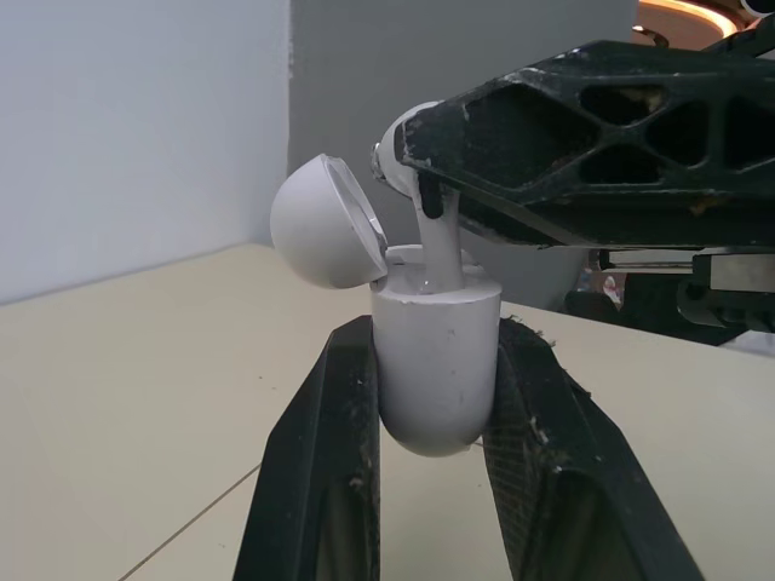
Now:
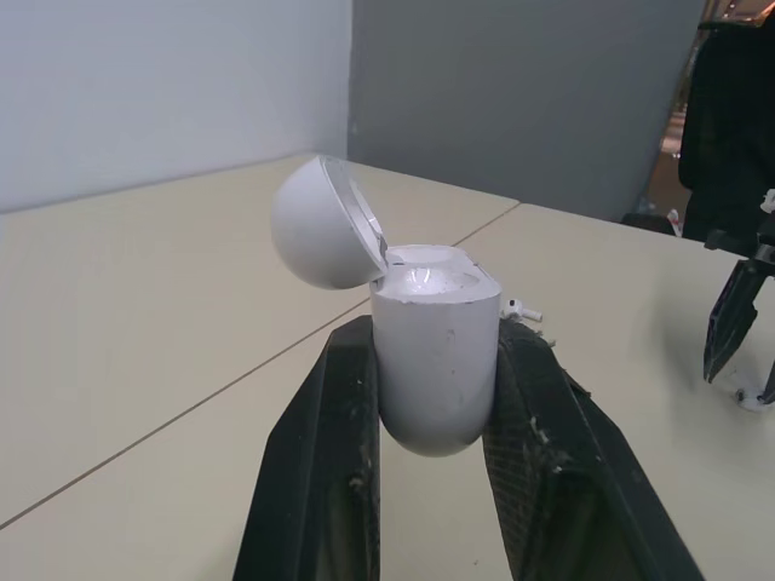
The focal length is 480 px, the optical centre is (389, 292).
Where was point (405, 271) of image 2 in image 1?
moved
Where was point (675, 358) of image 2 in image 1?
hidden
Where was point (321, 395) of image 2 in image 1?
on the gripper
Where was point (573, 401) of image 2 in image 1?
on the gripper
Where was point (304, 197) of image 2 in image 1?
moved
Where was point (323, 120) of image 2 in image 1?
[259, 209]
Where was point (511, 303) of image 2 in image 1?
hidden
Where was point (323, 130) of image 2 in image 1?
[259, 219]
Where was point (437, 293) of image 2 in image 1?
moved
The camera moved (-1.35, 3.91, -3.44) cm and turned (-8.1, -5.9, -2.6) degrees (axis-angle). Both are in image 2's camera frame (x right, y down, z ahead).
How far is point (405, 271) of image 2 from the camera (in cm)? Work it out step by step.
Match in image 1: it moved, so can't triangulate
Estimated depth ≈ 7.6 cm
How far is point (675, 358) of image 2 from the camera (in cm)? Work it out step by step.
Match in image 1: hidden, so can't triangulate
Estimated depth ≈ 32.1 cm
